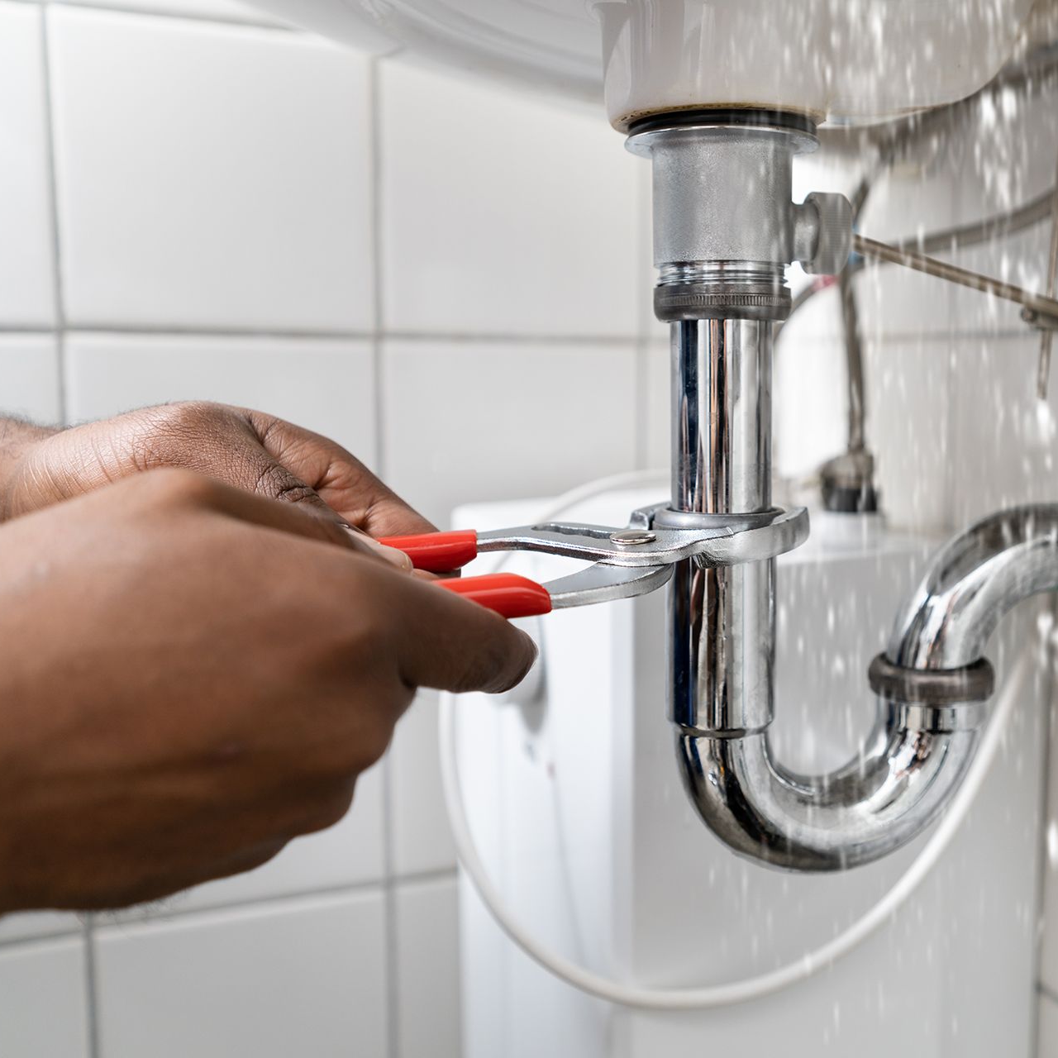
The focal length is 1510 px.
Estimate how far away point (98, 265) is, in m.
0.656
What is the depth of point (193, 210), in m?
0.669
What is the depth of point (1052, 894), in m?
0.655
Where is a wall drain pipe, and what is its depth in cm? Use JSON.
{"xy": [731, 486], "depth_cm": 47.1}
